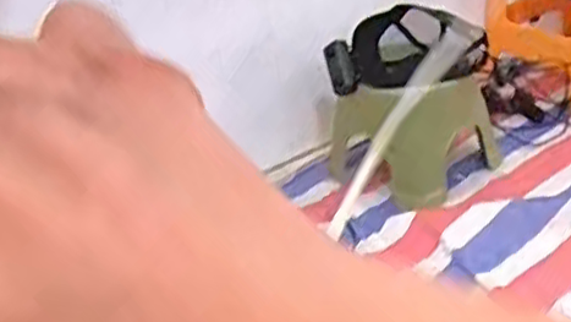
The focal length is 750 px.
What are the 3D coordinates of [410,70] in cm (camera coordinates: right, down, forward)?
(26.3, -19.1, 158.7)

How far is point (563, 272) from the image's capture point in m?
1.297

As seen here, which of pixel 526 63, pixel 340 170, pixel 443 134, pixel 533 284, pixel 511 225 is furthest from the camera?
pixel 526 63

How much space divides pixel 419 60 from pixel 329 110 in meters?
0.222

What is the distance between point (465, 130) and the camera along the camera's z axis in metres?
1.597

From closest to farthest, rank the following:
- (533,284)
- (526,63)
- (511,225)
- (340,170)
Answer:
1. (533,284)
2. (511,225)
3. (340,170)
4. (526,63)

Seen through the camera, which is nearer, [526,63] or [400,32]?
[400,32]

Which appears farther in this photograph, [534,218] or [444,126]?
[444,126]

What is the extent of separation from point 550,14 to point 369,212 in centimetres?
88.1

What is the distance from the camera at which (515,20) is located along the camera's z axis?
202.0 cm

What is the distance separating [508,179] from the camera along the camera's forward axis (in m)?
1.621

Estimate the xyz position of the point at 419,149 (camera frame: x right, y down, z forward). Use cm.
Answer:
(28.4, -2.3, 158.5)

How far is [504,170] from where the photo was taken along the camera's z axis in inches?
64.35

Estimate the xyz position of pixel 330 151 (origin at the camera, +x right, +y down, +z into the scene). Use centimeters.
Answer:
(10.4, -2.2, 172.4)

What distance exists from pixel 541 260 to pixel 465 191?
0.311m

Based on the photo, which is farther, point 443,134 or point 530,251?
point 443,134

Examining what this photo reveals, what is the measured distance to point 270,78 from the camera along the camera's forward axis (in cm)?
189.6

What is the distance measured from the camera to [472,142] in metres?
1.620

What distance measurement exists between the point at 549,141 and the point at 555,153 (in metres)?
0.041

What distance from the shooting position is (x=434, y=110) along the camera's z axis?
157.8cm

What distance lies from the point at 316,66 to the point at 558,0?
686mm

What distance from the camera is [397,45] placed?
61.97 inches

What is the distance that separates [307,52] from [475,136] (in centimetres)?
49.6
